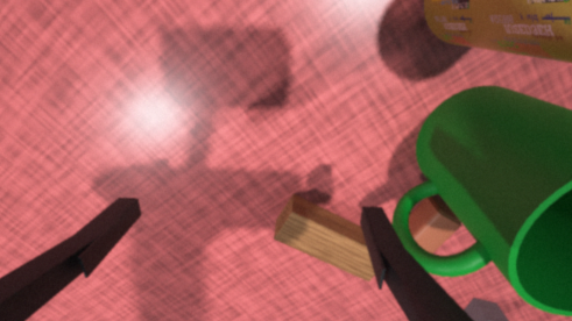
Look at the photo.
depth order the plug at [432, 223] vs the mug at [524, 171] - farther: plug
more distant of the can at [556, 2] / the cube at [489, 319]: cube
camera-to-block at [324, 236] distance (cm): 21
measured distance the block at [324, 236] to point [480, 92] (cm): 14
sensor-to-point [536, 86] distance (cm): 18
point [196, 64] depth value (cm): 19
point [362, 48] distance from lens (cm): 18
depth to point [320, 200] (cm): 23
